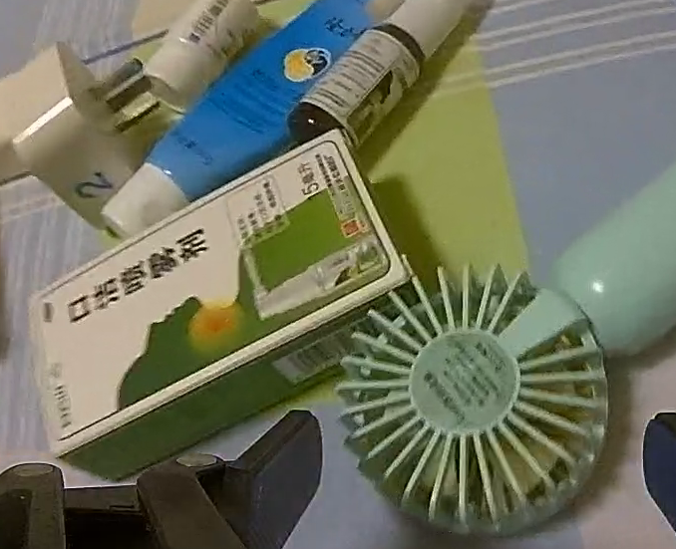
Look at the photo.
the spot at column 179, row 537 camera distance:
3 inches
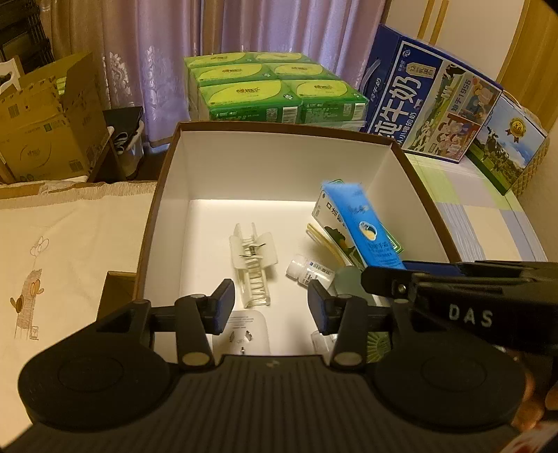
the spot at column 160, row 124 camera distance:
55 inches
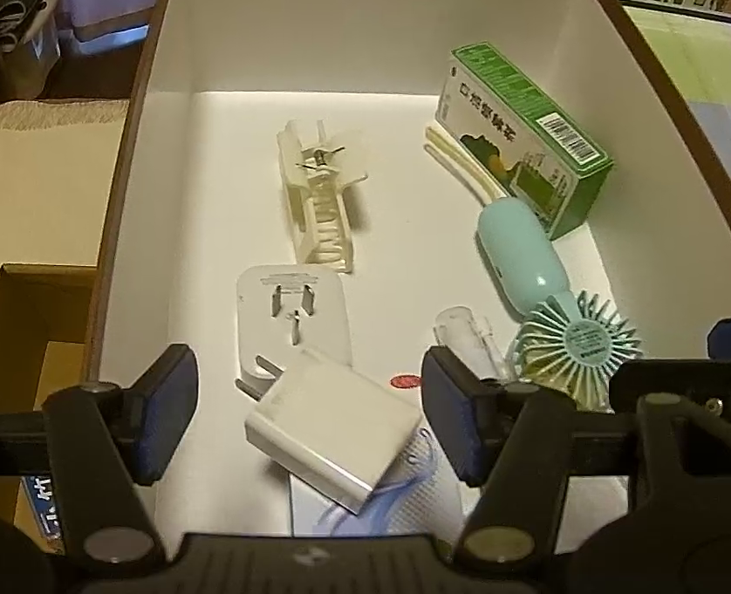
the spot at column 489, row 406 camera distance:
4 inches
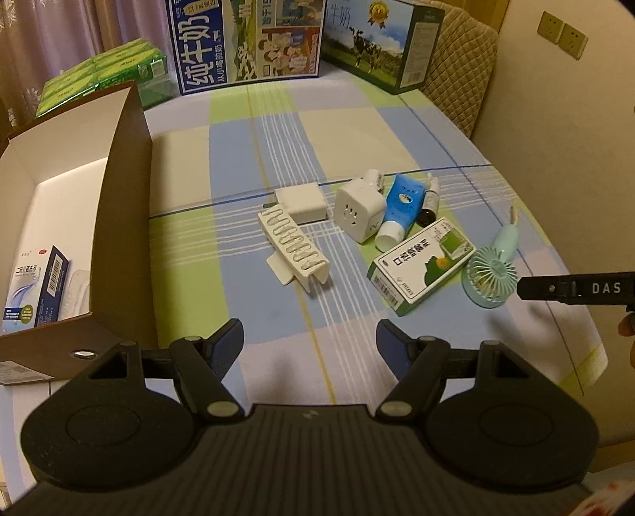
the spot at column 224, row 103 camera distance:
18 inches
